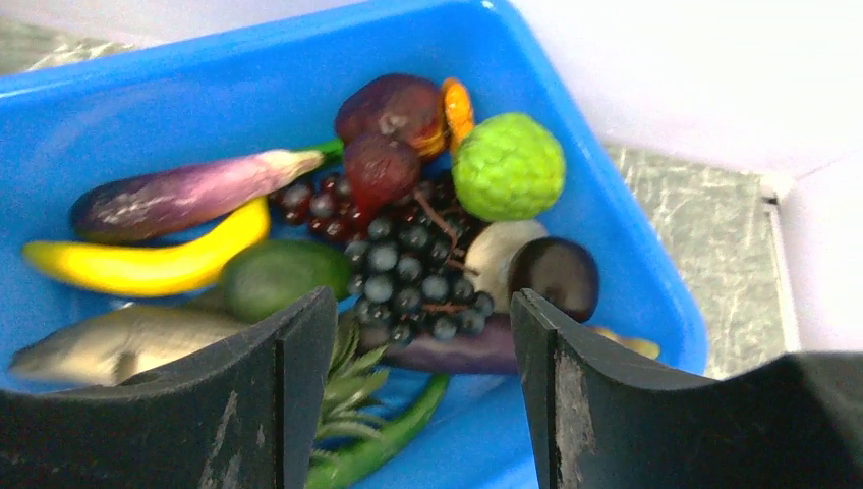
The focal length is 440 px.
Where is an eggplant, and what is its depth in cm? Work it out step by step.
Position in the image: (148, 206)
Edge pixels: (70, 223), (313, 169)
Apparent size = √((313 - 70)² + (223 - 169)²) = 249 px
True size ≈ 16.3 cm
Depth = focal length × true size / apparent size = 440 × 16.3 / 249 = 28.8 cm
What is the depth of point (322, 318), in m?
0.129
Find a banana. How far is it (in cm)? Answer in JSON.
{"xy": [121, 270], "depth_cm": 29.1}
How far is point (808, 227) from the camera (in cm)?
47.6
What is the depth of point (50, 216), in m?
0.292
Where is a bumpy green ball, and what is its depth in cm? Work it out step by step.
Position in the image: (511, 163)
Edge pixels: (454, 167), (565, 167)
Apparent size = 565 - 454 = 111 px
True size ≈ 7.1 cm
Depth = focal length × true size / apparent size = 440 × 7.1 / 111 = 28.1 cm
